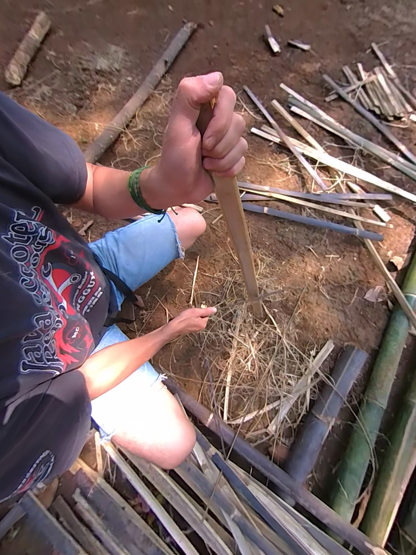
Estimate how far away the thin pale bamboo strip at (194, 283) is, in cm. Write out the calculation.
Endpoints: (198, 256), (190, 305)
Physical size: about 22.0 cm
Size in pixels = sqrt((198 - 190)^2 + (305 - 256)^2) = 50 px
Focal length: about 200 px
Distance from the camera = focal length * physical size / size in pixels = 200 * 22.0 / 50 = 88.0 cm
